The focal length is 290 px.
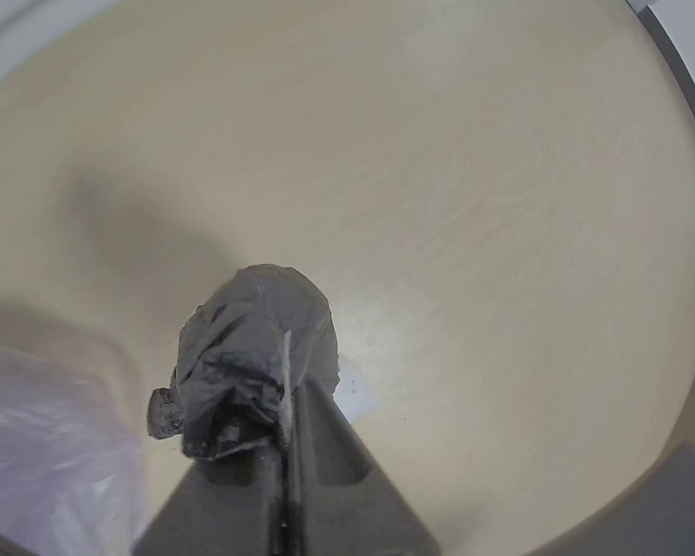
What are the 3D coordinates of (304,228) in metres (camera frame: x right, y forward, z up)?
(-0.042, 0.287, 0.050)

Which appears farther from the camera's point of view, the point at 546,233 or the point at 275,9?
the point at 546,233

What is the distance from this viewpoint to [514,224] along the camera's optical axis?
365 mm

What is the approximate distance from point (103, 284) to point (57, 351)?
10.1 cm

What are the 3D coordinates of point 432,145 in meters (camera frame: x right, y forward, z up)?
(0.108, 0.330, 0.155)

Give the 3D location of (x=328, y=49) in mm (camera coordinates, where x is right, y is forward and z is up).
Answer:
(-11, 293, 280)

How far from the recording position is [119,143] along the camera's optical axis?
22.7 cm

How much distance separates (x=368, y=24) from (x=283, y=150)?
0.237 metres

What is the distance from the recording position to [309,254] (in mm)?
289

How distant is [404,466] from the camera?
32.4cm

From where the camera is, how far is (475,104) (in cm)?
35.4

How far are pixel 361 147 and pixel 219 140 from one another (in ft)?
0.516

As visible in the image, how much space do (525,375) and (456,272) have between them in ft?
0.606

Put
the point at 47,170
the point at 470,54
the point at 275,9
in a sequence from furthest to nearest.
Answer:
the point at 470,54, the point at 275,9, the point at 47,170

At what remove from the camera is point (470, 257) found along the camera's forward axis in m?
0.343

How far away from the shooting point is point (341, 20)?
29.8 cm

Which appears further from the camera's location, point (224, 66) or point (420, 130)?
point (420, 130)

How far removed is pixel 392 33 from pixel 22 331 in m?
0.613

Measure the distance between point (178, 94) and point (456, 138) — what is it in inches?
13.60

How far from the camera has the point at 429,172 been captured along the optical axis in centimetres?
32.8

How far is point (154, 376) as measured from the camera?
249 millimetres

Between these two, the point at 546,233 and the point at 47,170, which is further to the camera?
the point at 546,233

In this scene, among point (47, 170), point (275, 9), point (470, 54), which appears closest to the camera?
point (47, 170)
